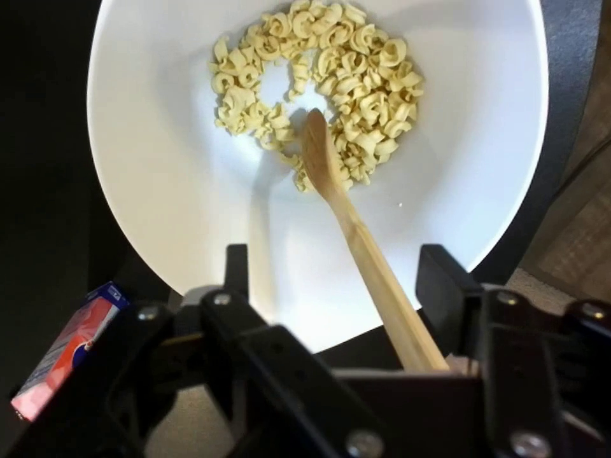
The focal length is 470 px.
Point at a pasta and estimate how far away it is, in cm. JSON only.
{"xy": [344, 55], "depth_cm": 35.5}
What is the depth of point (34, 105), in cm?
45.8
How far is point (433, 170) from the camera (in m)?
0.346
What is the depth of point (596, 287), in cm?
133.2
